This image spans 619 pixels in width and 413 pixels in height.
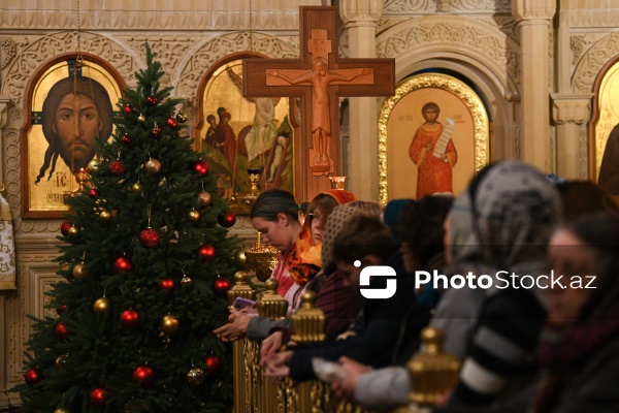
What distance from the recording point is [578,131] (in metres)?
10.8

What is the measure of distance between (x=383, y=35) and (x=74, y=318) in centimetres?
509

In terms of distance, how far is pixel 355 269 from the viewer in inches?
138

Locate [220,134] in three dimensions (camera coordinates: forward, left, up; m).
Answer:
(10.57, 0.87, 0.70)

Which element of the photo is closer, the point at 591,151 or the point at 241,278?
the point at 241,278

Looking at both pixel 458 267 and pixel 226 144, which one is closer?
pixel 458 267

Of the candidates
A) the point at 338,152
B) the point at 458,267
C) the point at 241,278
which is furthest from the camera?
the point at 338,152

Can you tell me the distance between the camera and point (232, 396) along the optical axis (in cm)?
681

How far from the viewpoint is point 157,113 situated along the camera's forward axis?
700cm

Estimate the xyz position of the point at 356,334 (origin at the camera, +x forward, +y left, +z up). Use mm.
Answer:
(3707, -161, -436)

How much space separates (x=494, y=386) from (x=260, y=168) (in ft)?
27.9

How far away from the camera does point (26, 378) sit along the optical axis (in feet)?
22.6

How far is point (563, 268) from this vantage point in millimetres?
1954

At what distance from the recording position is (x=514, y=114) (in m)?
10.9

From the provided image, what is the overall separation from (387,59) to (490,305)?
6555 mm

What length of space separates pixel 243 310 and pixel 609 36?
21.4ft

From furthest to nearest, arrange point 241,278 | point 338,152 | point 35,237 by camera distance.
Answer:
point 35,237 → point 338,152 → point 241,278

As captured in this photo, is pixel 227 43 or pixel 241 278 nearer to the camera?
pixel 241 278

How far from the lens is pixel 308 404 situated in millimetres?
4141

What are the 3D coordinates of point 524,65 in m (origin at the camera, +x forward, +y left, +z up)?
(10.55, -2.10, 1.37)

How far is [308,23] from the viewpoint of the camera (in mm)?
8352

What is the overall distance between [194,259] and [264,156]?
385 cm

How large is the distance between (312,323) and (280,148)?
6977 millimetres
